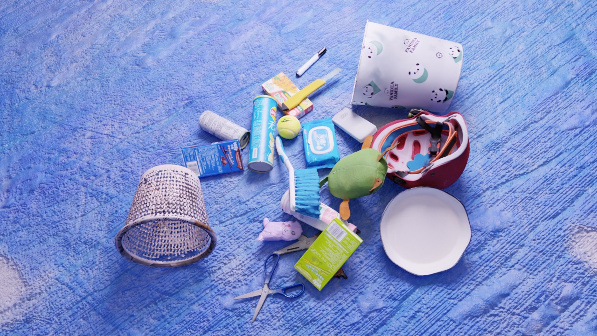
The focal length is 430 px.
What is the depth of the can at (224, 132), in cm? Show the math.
Endpoints: (199, 117), (248, 142)
Physical span: about 15.5 cm
Apparent span = sqrt((248 - 199)^2 + (142 - 117)^2) = 55 px
Depth = focal length * physical span / apparent span = 430 * 15.5 / 55 = 121.2 cm
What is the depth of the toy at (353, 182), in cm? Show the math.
Endpoints: (397, 144), (342, 219)
Physical span: about 22.3 cm
Apparent span = sqrt((397 - 342)^2 + (219 - 144)^2) = 93 px
Depth = focal length * physical span / apparent span = 430 * 22.3 / 93 = 103.1 cm
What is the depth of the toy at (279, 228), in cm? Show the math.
Endpoints: (259, 233), (302, 232)
Physical span: about 10.6 cm
Apparent span = sqrt((302 - 259)^2 + (233 - 232)^2) = 43 px
Depth = focal length * physical span / apparent span = 430 * 10.6 / 43 = 106.0 cm
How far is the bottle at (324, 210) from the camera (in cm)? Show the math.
Endpoints: (283, 194), (357, 233)
Physical span: about 20.7 cm
Apparent span = sqrt((357 - 283)^2 + (233 - 194)^2) = 84 px
Depth = focal length * physical span / apparent span = 430 * 20.7 / 84 = 106.0 cm
